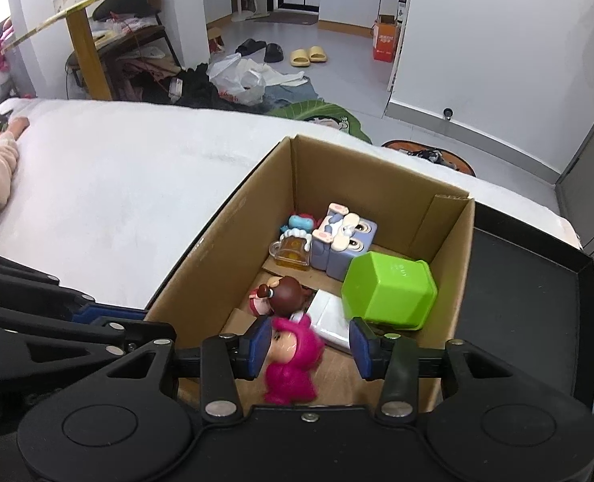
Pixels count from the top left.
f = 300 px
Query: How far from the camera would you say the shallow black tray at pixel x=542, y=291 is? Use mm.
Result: around 253 millimeters
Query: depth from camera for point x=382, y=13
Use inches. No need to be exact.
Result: around 68 inches
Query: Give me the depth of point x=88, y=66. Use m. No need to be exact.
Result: around 0.70 meters
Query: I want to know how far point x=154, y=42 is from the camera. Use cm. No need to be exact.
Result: around 122 centimeters
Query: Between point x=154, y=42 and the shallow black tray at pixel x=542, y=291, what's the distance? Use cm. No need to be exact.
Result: around 182 centimeters
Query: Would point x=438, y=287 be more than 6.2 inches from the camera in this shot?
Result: yep
